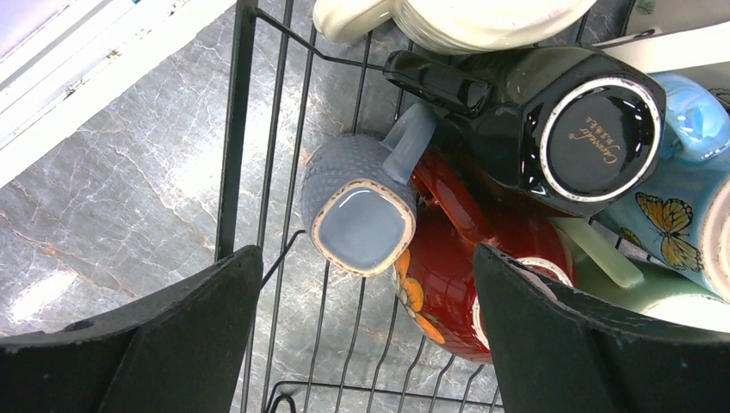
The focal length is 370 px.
How far do I need to slide sideways to line up with the black cup at (559, 120)?

7.2 centimeters to the right

How far to the side of the end effector does the cream cup at (465, 17) lie?

4.0 centimeters to the right

By how much should the gripper move forward to bring its tips level with the grey-blue cup at (358, 202)?

~2.5 centimeters

If I'm looking through this camera, how far away is the red flowered cup at (452, 276)?

~19.6 centimeters

How far ahead, along the approach direction, is the blue butterfly cup at (681, 218) from the gripper fingers?

~2.0 centimeters

The red flowered cup at (452, 276) on the left side of the tool?

nope

